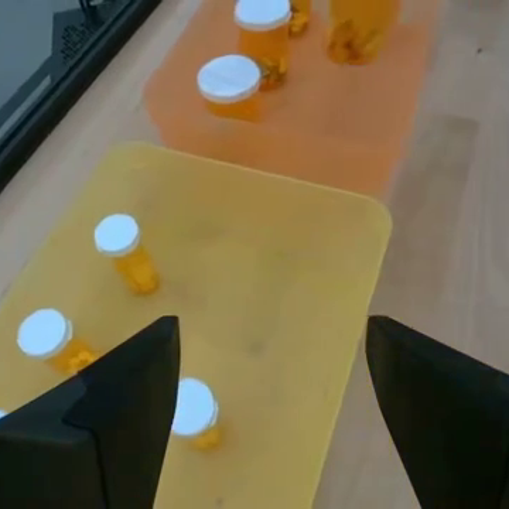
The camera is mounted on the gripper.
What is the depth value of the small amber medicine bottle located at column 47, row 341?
about 23.6 centimetres

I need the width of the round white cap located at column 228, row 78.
about 4.3 centimetres

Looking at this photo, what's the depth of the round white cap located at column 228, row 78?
about 32.3 centimetres

